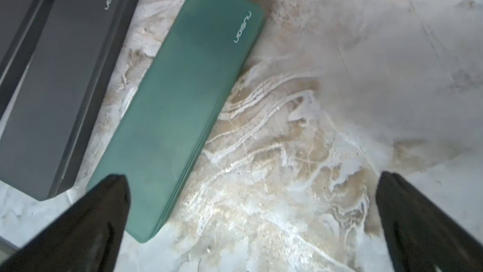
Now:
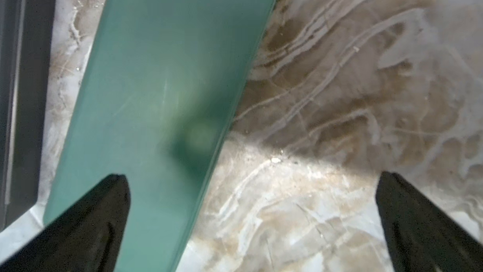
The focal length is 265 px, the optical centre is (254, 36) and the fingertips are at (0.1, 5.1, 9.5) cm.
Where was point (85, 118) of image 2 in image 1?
[121, 136]
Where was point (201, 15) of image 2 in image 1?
[197, 80]
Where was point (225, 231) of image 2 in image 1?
[190, 217]
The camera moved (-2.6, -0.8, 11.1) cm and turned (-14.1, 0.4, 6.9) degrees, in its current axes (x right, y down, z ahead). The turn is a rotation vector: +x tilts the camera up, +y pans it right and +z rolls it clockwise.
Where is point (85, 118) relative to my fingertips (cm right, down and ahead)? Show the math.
Match in image 1: (121, 136)
Lens distortion: small
Without the rotation = (121, 136) rotated by (14.1, -0.4, -6.9) degrees = (136, 81)
Parallax in x = 136 − 85 = 51 px
Pixels from centre = 136 − 254 = -118 px
Depth = (focal length × move right − pixels from centre × move ahead) ÷ parallax = (265 × (-2.6) − (-118) × 11.1) ÷ 51 = (-689 − (-1309.8)) ÷ 51 = 620.8 ÷ 51 = 12.2 cm
Right of the camera ≈ -7.8 cm
Down from the camera ≈ 3.5 cm
From the fingertips = (right, down, depth) − fingertips = (-7.8, 3.5, 12.2) − (0.1, 5.1, 9.5) = (-7.9, -1.6, 2.7) cm
Would closing now pinch that exact spot? no
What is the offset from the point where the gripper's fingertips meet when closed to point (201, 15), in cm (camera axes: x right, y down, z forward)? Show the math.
Match in image 1: (197, 80)
Lens distortion: small
Without the rotation = (197, 80) rotated by (14.1, -0.4, -6.9) degrees = (198, 21)
Parallax in y = 21 − 15 = 6 px, too small to triangulate
Depth ≈ 10.9 cm
Right of the camera = (x − centre x) × depth ÷ focal length = (201 − 254) × 10.9 ÷ 265 = -2.2 cm
Down from the camera = (y − centre y) × depth ÷ focal length = (15 − 36) × 10.9 ÷ 265 = -0.9 cm
From the fingertips = (right, down, depth) − fingertips = (-2.2, -0.9, 10.9) − (0.1, 5.1, 9.5) = (-2.3, -6.0, 1.4) cm
Would closing now pinch that exact spot? no
